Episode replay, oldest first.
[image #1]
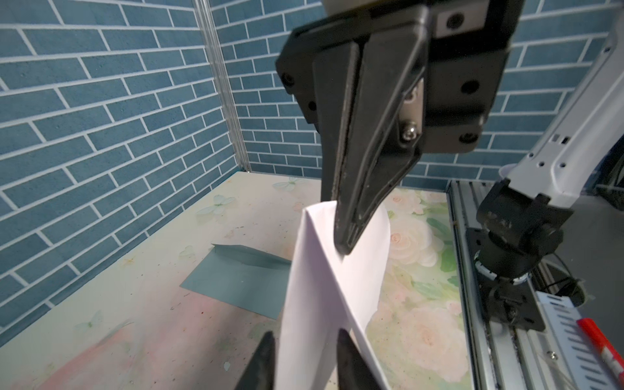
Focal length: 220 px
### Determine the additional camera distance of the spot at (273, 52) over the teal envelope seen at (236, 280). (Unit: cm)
19.0 cm

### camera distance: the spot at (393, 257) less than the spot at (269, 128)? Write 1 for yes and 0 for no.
1

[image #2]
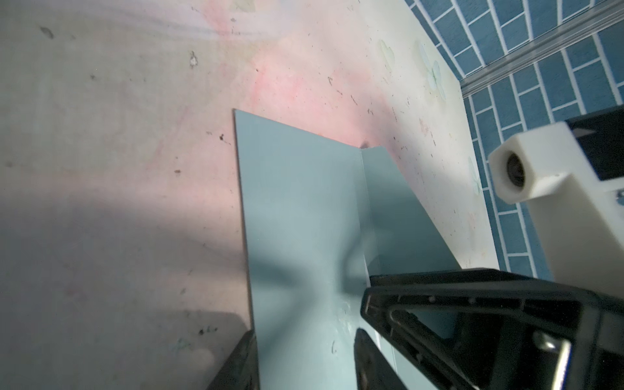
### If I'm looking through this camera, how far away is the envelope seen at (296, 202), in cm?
12.9 cm

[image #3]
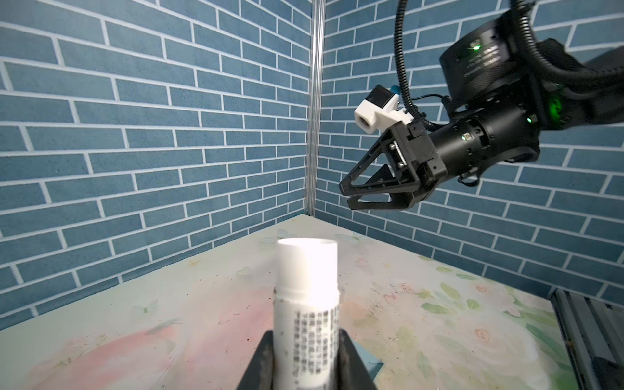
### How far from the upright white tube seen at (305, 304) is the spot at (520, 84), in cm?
29.5 cm

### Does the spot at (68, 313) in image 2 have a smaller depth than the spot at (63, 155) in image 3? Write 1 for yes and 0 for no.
1

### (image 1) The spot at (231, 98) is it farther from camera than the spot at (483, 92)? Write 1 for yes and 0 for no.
1

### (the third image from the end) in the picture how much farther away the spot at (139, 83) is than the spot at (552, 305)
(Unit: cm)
19.9 cm

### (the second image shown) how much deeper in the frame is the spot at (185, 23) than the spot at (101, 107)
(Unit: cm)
2.7 cm

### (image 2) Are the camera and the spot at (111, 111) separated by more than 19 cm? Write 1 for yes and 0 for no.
0

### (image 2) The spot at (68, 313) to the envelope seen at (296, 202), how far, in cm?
9.8 cm

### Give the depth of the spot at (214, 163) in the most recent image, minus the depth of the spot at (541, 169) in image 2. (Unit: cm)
47.6 cm

